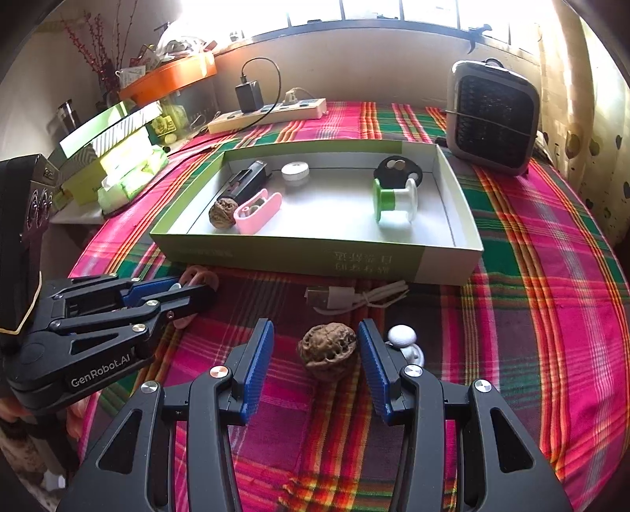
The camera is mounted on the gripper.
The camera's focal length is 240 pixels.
How about the walnut @ column 327, row 349, does it exceed 7 centimetres across? (Y/N)
N
what is distance between the power strip @ column 307, row 109 and the walnut @ column 327, row 349
41.8 centimetres
Which is more close to camera, the power strip @ column 307, row 109 or the walnut @ column 327, row 349?
the walnut
